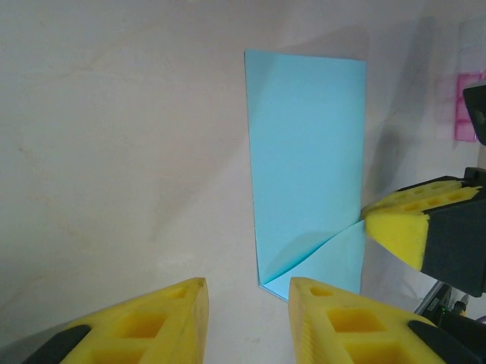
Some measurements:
In the left-right direction, how far is the paper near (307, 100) from the fingers (cm)? Roughly is fine. Write numbers in words.
Answer:
three centimetres right
Compute the distance along the gripper's forward axis from the finger tips to the paper. Use cm. Roughly is fine. Write numbers in words.
Answer:
eight centimetres
In the camera on the hand, the paper is how much up or down from the gripper center line (cm)? Roughly is fine. Write numbers in words.
Answer:
four centimetres up
